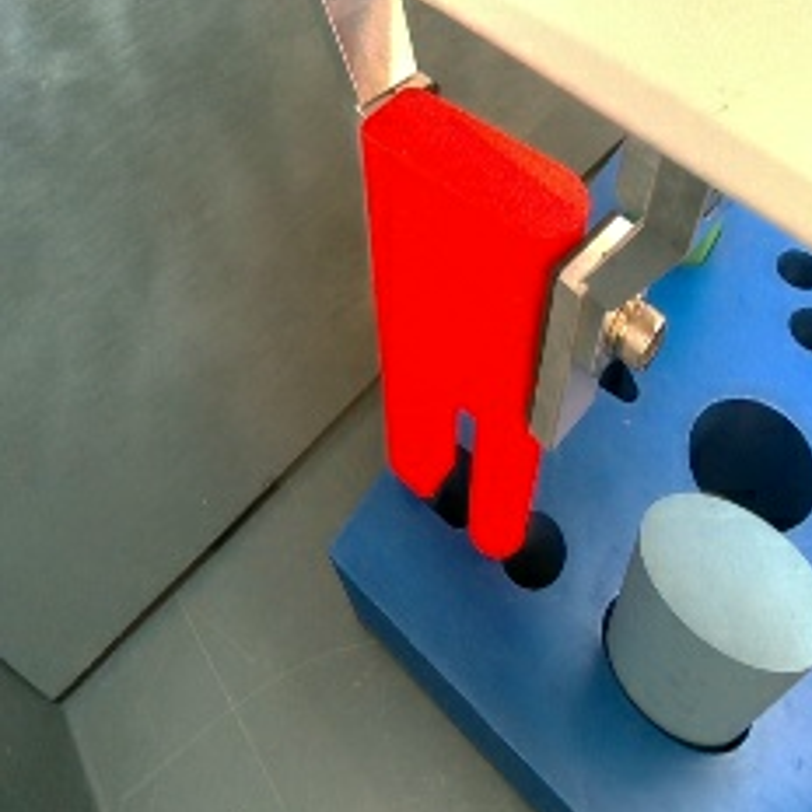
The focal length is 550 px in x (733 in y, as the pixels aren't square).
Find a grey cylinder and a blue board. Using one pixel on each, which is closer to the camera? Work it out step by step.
Grey cylinder: pixel (715, 617), depth ~ 12.2 cm
Blue board: pixel (526, 673), depth ~ 17.0 cm
Compare the depths: 12.2 < 17.0
Answer: grey cylinder
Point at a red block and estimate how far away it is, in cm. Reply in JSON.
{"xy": [470, 225], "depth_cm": 11.2}
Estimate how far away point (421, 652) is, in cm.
17.6
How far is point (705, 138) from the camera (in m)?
0.063
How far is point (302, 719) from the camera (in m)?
0.219
